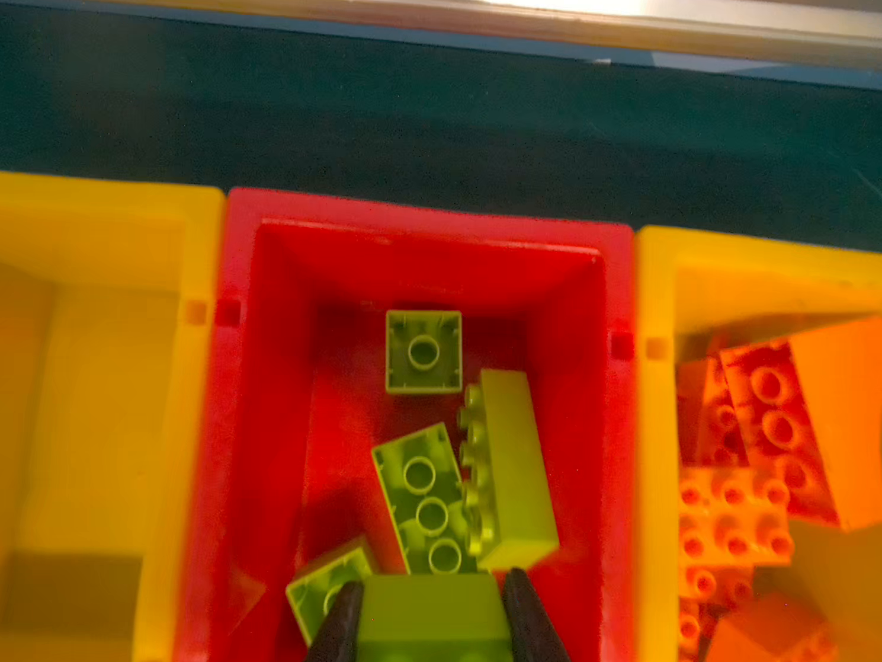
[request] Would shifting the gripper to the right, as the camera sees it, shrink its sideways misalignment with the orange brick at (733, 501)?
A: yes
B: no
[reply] A
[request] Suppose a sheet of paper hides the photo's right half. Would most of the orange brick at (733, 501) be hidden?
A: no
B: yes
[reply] B
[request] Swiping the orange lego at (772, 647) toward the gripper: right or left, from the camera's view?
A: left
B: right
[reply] A
